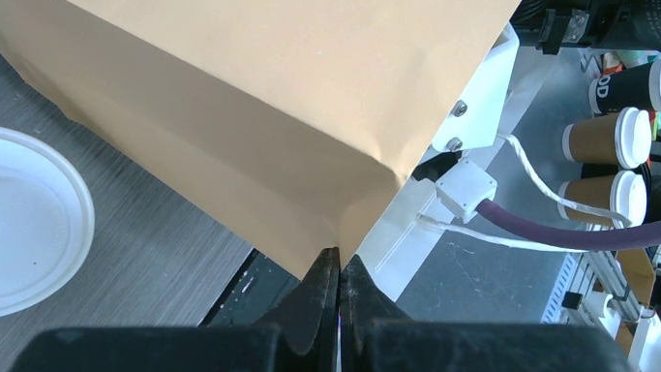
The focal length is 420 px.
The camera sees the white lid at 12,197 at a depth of 19 cm.
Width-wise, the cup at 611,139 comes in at 7 cm.
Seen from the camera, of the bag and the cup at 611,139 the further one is the cup.
